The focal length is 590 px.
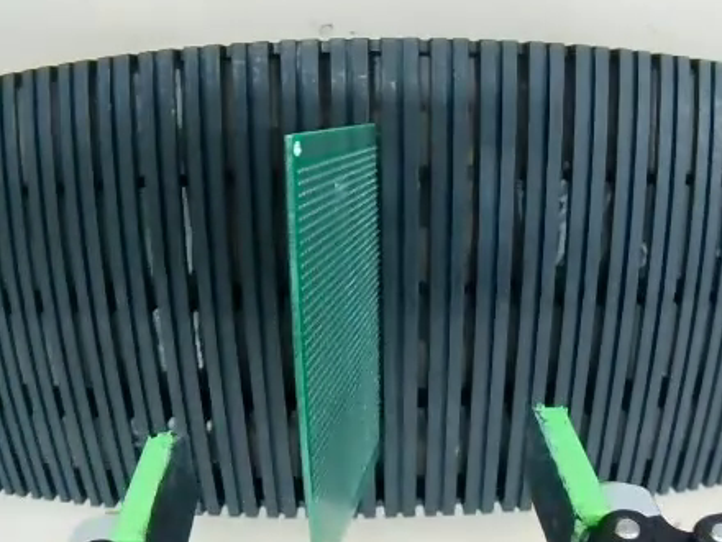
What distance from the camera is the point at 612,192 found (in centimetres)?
19.0

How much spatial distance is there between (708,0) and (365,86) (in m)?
0.141

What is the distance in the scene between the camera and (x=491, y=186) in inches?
7.43

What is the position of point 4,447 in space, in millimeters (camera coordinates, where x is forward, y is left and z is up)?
(220, 157, -76)

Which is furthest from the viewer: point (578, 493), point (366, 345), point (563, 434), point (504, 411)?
point (504, 411)

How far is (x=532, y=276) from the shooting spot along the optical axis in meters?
0.197

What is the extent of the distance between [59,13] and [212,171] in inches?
3.74

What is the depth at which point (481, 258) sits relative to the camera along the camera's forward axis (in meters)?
0.195

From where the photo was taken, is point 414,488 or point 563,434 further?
point 414,488

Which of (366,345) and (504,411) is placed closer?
(366,345)

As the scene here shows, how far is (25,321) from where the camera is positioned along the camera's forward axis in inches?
8.11

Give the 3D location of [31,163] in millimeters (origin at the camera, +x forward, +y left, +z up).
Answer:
(188, 118, 38)

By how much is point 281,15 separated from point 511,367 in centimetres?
15.1

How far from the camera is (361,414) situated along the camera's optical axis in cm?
19.2

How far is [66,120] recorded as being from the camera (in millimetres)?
184

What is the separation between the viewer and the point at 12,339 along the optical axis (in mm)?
207

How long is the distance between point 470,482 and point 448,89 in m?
0.146

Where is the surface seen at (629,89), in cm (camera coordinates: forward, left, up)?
(17.8, -8.8, 6.1)

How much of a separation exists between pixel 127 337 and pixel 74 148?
0.070 metres

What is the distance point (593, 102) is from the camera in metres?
0.181

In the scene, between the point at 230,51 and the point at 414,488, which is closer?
the point at 230,51

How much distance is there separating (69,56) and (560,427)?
20.8 centimetres

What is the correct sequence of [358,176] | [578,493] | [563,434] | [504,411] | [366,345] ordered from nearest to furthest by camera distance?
[578,493] < [563,434] < [358,176] < [366,345] < [504,411]
